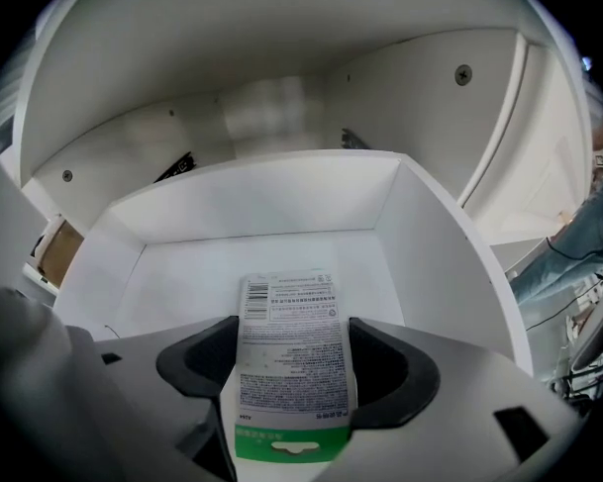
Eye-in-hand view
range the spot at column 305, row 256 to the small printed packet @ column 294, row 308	5.4 centimeters
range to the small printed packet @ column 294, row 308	8.5 centimeters
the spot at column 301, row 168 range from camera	9.9 centimeters
